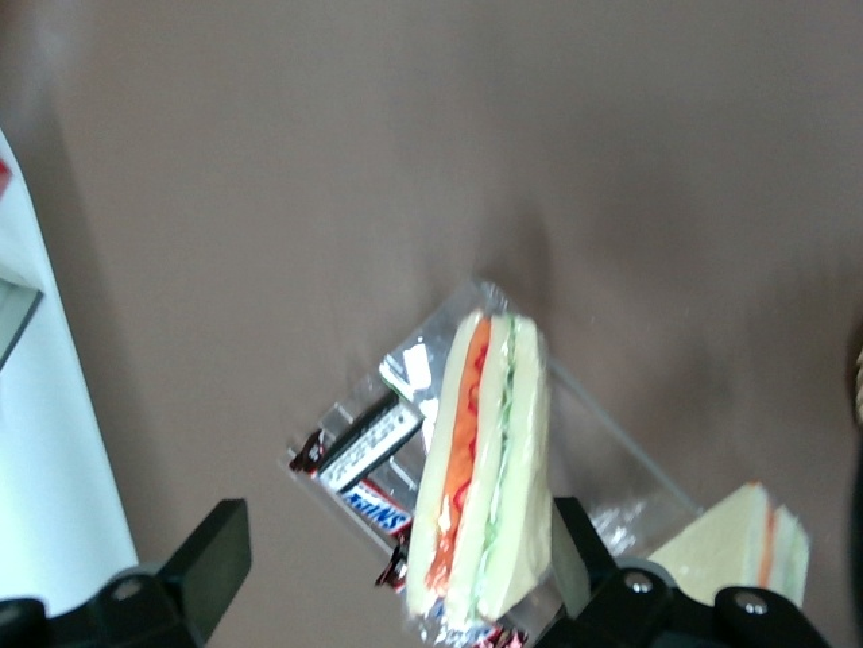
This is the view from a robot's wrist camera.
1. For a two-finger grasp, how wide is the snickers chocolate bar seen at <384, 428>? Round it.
Around 3 centimetres, I'd say.
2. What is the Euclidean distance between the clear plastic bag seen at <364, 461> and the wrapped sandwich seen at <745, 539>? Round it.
Around 22 centimetres, point to point.
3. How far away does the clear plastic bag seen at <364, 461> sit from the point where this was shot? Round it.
33 centimetres.
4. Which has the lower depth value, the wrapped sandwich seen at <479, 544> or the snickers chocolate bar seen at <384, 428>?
Pretty sure it's the wrapped sandwich.
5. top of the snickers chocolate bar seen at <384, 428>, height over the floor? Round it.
It reaches 14 centimetres.
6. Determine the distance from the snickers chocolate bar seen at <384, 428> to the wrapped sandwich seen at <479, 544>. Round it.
Roughly 12 centimetres.
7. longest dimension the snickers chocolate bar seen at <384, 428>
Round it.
8 centimetres, roughly.
